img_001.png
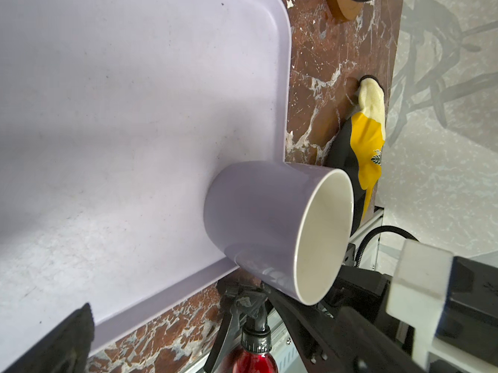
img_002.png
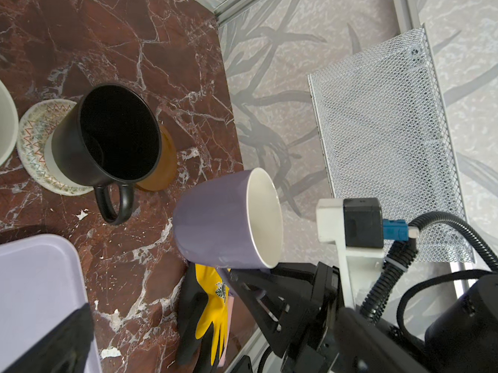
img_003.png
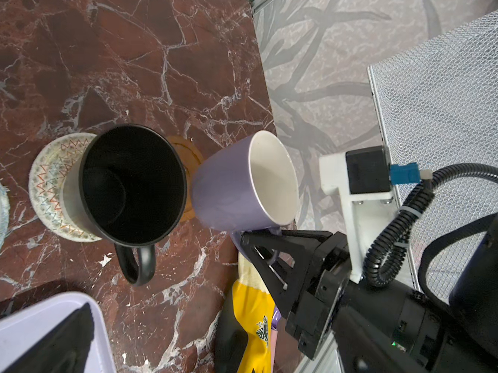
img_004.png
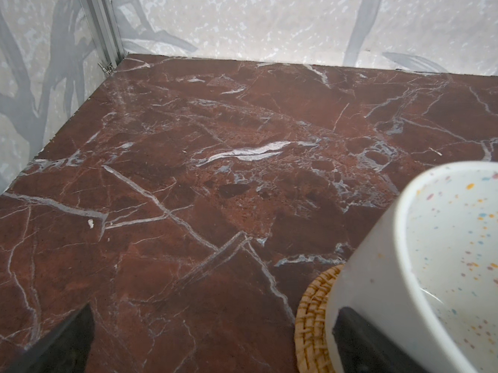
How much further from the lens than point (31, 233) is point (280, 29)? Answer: Roughly 0.205 meters
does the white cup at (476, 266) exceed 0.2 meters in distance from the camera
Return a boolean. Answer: False
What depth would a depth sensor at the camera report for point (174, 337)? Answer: Roughly 0.150 meters
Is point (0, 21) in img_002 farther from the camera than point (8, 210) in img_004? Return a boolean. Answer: True
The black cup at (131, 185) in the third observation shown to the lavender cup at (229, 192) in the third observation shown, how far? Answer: Roughly 0.111 meters
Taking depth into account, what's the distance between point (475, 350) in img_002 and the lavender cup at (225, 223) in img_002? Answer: Roughly 0.170 meters
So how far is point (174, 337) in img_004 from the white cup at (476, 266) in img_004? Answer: Roughly 0.162 meters
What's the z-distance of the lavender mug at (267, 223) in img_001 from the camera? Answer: Roughly 0.162 meters
